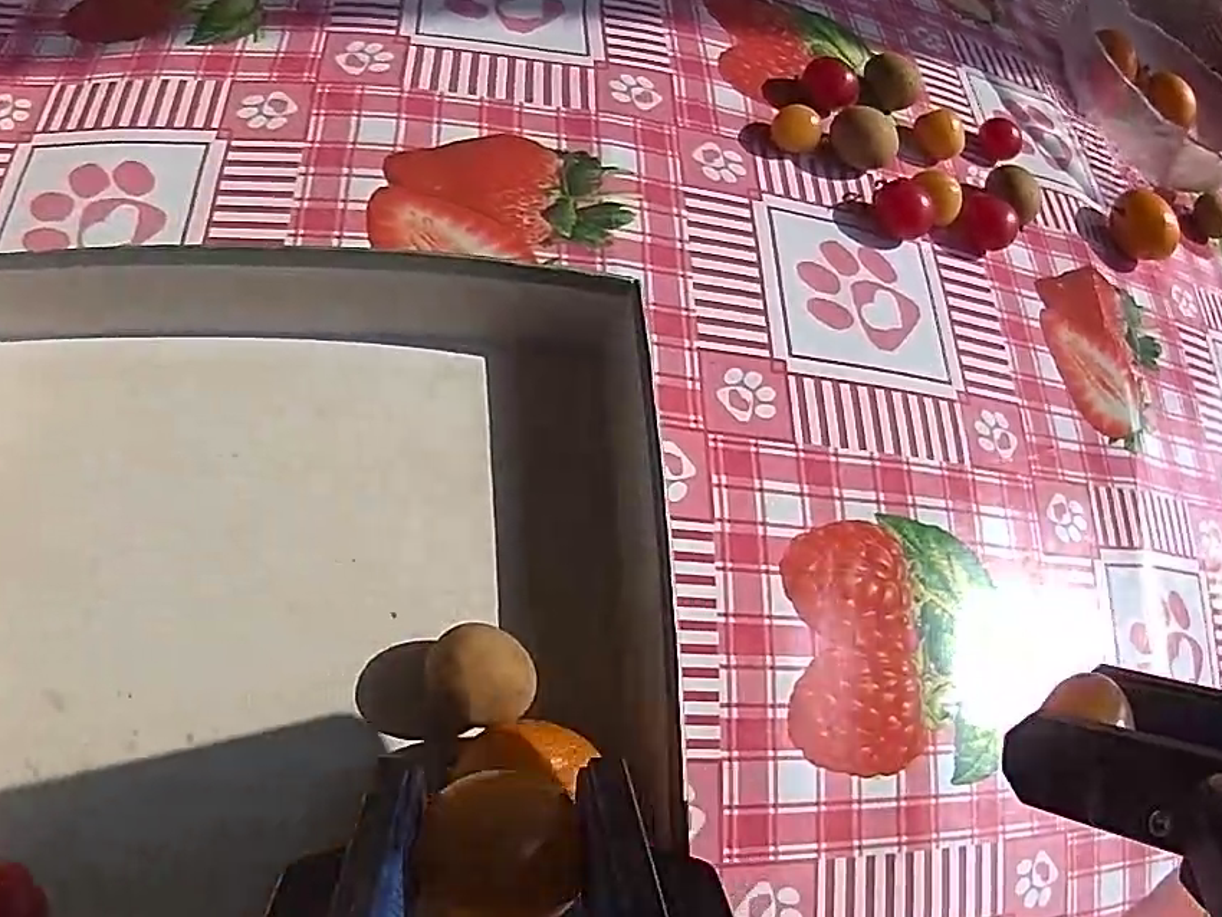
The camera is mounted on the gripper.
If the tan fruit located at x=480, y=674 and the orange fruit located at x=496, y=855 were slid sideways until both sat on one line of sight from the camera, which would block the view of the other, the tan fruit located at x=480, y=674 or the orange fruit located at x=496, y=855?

The orange fruit

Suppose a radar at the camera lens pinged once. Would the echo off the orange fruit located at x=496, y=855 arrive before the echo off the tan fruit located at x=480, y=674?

Yes

